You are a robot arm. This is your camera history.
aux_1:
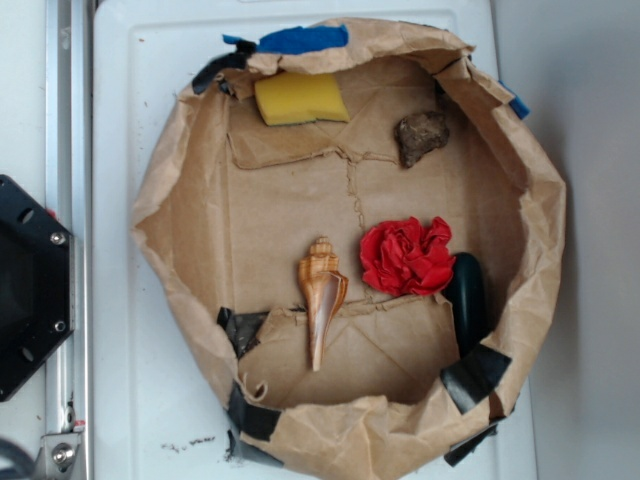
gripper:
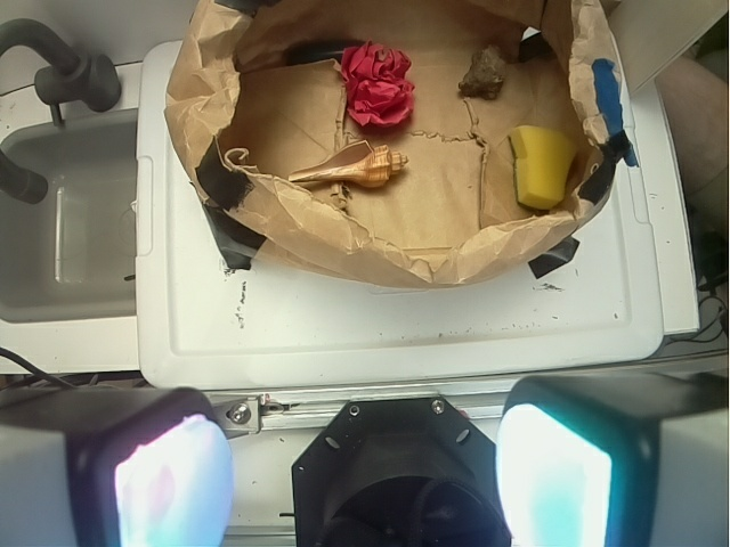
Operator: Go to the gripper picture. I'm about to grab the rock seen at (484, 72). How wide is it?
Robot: about 27 mm
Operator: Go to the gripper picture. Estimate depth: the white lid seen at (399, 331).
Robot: about 278 mm
